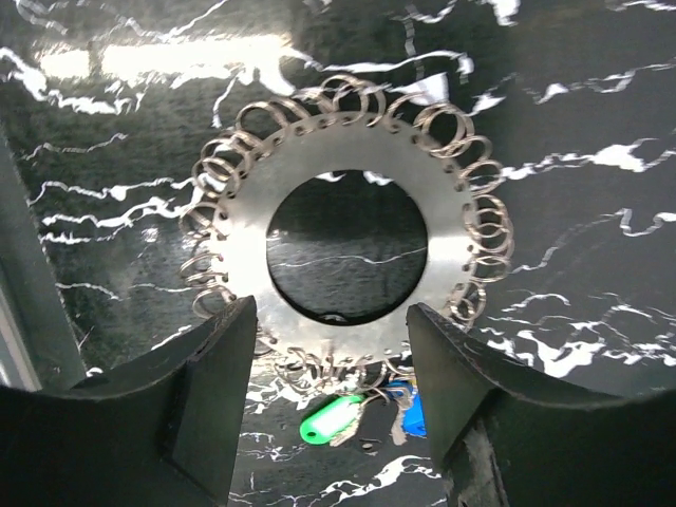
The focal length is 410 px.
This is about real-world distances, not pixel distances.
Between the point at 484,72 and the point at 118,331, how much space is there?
0.758 feet

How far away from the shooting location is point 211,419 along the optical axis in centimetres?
9.7

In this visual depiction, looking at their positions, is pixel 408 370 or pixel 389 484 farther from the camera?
pixel 389 484

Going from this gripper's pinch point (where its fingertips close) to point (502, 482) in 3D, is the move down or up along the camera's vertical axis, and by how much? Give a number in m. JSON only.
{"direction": "down", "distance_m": 0.019}

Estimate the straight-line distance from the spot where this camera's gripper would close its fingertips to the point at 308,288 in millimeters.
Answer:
78

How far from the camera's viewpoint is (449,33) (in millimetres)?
186

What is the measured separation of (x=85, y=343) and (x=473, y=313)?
0.724 ft

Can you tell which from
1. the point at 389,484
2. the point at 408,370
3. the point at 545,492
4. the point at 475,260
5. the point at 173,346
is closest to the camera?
the point at 545,492

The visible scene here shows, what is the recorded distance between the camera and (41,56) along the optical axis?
0.17m

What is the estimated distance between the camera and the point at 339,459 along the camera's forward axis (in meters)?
0.27

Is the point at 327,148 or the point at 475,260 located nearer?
the point at 327,148

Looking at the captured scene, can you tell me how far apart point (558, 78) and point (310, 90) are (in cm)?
12.0

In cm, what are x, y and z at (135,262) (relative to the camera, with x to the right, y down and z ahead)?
(-10.5, 0.3, 21.2)

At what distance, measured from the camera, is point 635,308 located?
0.25 meters

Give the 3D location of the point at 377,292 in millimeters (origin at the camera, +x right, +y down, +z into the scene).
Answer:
(21, 19, 231)

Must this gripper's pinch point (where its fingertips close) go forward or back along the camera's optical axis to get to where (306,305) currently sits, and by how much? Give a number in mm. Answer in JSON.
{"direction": "forward", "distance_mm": 80}

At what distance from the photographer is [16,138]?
0.609 ft

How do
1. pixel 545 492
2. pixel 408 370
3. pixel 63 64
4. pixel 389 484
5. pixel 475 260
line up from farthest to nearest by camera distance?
1. pixel 389 484
2. pixel 408 370
3. pixel 475 260
4. pixel 63 64
5. pixel 545 492

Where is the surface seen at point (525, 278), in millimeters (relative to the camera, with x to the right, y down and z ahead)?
(107, 12, 236)

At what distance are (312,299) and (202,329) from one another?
120mm

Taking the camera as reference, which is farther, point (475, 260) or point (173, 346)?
point (475, 260)

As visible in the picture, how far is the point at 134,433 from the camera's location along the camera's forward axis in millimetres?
60

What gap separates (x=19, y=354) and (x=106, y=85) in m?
0.15

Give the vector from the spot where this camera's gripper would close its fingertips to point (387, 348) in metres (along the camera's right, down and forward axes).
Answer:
(0.030, 0.034, 0.094)

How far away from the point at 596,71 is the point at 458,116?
0.231 ft

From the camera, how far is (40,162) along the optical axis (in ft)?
0.62

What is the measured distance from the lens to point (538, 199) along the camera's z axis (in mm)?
219
